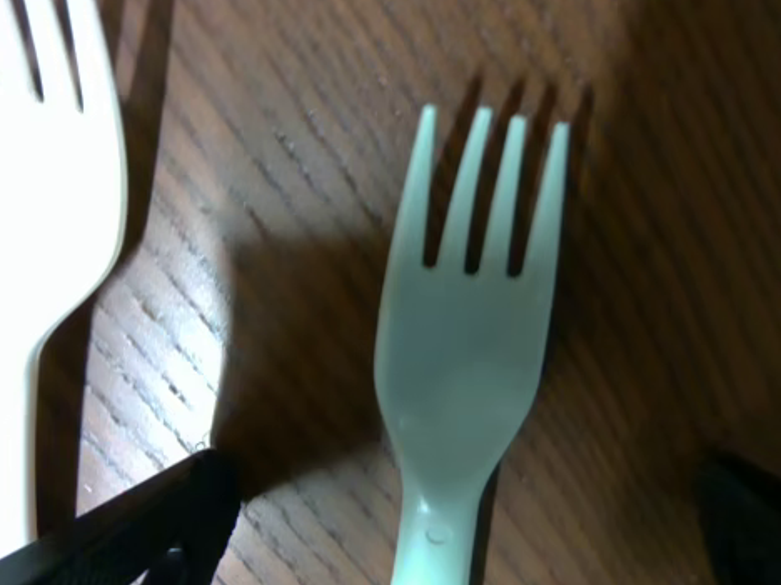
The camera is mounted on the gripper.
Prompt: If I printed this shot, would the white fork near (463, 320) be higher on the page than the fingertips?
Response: yes

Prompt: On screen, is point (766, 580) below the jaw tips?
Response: yes

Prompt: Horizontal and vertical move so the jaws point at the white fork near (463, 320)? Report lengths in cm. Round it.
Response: right by 0; up by 3

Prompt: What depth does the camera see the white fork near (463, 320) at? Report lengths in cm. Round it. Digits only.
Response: 8

